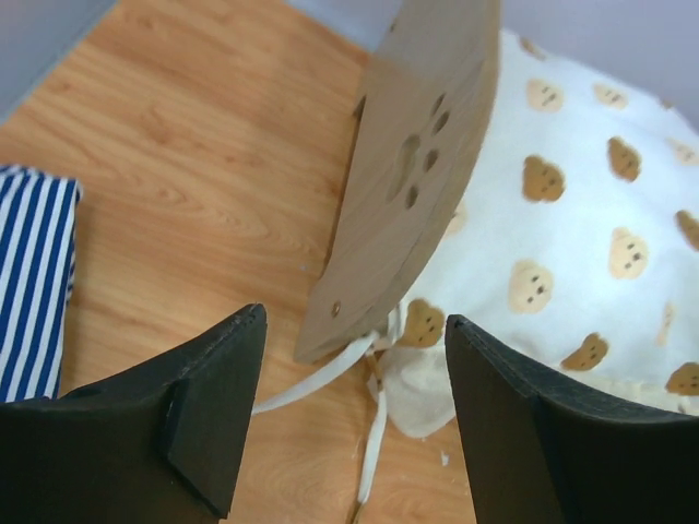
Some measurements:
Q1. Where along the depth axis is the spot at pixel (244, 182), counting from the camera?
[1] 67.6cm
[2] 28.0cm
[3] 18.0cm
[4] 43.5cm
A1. 4

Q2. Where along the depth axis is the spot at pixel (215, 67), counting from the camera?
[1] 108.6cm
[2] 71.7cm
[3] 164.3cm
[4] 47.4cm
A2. 4

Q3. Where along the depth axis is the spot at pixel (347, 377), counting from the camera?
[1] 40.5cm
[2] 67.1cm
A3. 1

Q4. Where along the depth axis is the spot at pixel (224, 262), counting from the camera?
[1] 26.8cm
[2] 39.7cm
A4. 2

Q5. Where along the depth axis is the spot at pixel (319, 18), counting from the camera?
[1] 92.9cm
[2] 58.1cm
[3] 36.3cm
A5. 2

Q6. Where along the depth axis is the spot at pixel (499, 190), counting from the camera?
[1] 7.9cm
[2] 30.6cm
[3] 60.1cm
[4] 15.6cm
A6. 2

